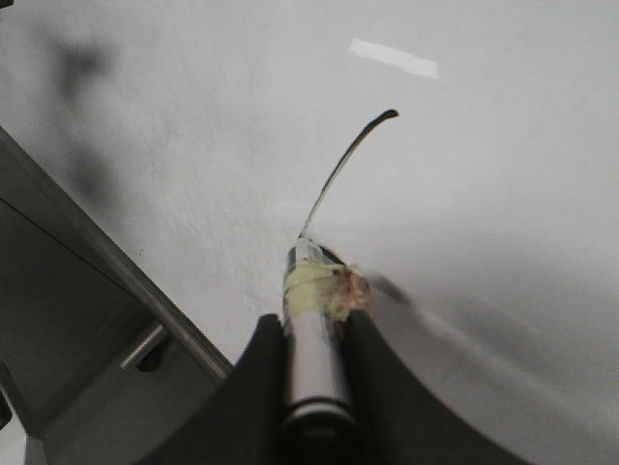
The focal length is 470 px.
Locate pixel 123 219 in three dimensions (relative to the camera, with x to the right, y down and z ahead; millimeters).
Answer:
(-135, -2, 338)

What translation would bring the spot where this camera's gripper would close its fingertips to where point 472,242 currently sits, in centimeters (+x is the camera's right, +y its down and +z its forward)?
(5.2, -2.5, 3.9)

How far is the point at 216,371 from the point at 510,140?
0.210 metres

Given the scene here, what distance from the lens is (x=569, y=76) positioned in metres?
0.129

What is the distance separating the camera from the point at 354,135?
182 mm

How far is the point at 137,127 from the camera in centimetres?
30.2

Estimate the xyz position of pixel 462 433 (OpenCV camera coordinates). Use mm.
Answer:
(21, 30, 67)

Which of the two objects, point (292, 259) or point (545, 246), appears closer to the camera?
point (545, 246)

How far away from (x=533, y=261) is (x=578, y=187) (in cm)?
2.5

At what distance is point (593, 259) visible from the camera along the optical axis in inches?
5.22

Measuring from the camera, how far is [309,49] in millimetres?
190

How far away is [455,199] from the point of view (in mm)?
158

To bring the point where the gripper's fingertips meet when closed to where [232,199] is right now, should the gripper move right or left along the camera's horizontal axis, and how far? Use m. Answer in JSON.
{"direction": "left", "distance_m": 0.042}

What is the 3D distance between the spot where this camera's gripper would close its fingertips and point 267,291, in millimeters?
123

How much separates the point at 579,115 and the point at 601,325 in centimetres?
5.8

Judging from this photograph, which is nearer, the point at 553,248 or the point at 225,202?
the point at 553,248

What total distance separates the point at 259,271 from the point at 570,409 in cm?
14.5

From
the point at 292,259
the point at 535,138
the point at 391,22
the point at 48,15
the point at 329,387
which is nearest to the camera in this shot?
the point at 329,387

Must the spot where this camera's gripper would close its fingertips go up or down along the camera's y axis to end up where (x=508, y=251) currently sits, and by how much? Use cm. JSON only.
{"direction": "up", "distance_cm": 2.3}

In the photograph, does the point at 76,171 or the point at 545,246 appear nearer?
the point at 545,246

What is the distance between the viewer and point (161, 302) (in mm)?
317

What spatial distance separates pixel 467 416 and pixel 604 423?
0.146ft

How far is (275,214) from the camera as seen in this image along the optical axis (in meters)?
0.223

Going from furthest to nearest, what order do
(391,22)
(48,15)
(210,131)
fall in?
(48,15), (210,131), (391,22)

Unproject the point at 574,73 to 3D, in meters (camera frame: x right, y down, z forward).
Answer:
(0.070, -0.040, 0.128)

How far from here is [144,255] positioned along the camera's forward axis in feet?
1.065

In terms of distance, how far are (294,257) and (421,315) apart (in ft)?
0.192
